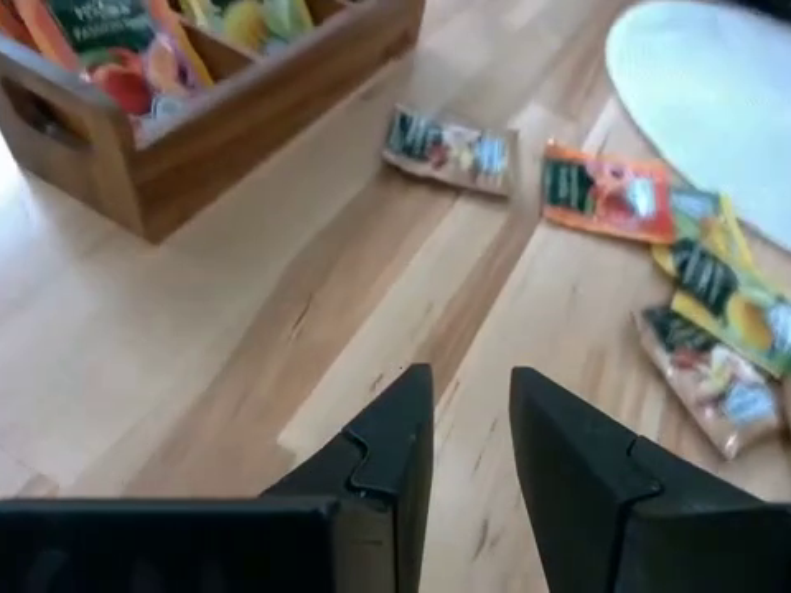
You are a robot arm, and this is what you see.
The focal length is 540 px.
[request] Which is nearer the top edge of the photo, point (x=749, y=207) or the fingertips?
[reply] point (x=749, y=207)
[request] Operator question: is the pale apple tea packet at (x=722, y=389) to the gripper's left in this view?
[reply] no
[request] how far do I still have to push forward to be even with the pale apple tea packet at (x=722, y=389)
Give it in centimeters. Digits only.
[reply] 11.6
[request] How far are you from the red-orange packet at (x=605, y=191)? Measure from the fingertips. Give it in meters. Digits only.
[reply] 0.232
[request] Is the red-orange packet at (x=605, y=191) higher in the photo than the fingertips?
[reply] yes
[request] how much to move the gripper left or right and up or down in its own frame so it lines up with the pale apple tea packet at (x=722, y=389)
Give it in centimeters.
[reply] 12.1 right and 6.4 down
